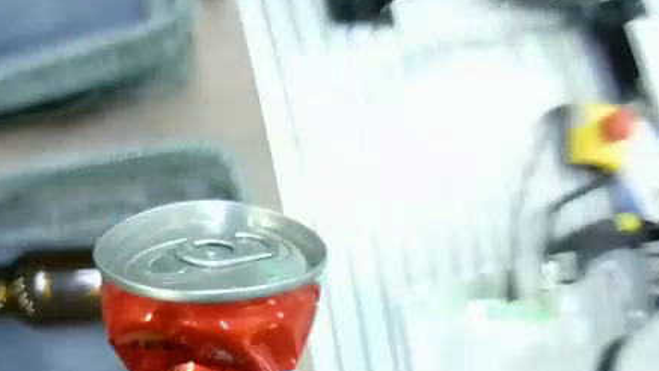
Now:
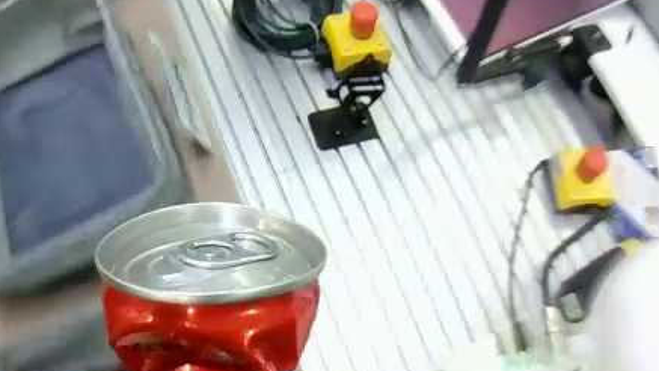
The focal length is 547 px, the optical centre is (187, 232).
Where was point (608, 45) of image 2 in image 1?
[646, 15]
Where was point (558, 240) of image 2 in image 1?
[560, 192]
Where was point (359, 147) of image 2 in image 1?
[372, 34]
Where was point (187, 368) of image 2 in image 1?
moved
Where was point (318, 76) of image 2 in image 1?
out of view
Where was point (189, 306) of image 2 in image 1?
moved
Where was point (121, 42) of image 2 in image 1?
out of view
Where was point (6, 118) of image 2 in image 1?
out of view
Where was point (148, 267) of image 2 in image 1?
moved
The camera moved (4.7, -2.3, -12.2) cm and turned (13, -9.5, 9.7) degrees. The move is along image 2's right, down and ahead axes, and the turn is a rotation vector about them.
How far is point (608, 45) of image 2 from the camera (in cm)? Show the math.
In image 1: (646, 15)
Lens distortion: too large to triangulate
Estimated depth ~ 56.8 cm
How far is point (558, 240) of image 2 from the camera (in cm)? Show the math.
In image 1: (560, 192)
Lens distortion: too large to triangulate
Estimated depth ~ 60.5 cm
